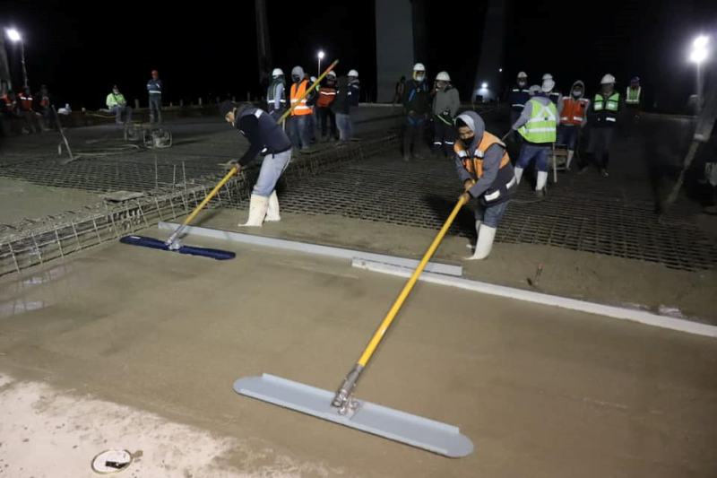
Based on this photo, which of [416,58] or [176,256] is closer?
[176,256]

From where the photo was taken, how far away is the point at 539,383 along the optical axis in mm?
2707

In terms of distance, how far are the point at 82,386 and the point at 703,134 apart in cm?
652

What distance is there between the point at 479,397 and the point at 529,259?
7.07 feet

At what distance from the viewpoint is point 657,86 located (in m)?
22.8

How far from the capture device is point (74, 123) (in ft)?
46.2

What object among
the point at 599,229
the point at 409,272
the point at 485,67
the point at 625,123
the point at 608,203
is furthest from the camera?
the point at 485,67

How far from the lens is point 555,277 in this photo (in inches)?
160

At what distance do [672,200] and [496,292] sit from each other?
388 centimetres

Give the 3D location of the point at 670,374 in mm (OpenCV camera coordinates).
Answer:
(1734, 751, 2799)

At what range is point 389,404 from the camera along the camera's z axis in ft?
8.30

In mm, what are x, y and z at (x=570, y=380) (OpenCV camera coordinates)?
(1151, 769, 2738)

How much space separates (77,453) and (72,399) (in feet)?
1.40

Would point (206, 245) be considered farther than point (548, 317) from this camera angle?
Yes

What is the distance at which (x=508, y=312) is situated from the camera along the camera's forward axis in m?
3.50

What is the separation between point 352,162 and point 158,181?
11.1ft

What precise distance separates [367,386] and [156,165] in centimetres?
643

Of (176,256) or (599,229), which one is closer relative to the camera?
(176,256)

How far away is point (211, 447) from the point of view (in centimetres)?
221

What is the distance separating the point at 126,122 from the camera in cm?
1257

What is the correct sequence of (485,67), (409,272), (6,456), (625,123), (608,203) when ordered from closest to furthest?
(6,456)
(409,272)
(608,203)
(625,123)
(485,67)

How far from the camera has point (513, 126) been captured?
587cm

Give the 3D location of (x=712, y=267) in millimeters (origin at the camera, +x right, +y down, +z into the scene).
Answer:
(3015, 244, 4289)
